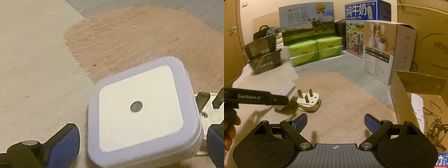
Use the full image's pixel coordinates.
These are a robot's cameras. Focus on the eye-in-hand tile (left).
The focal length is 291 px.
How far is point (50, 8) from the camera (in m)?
0.266
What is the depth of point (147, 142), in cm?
14.6
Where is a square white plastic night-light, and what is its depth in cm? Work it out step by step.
Pixel: (142, 116)
Edge pixels: (86, 137), (196, 102)
Apparent size = √((196 − 86)² + (137 − 102)²) = 115 px
Actual size ≈ 6.6 cm
Distance from the camera = focal length × actual size / apparent size = 291 × 6.6 / 115 = 16.7 cm
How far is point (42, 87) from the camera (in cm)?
19.6
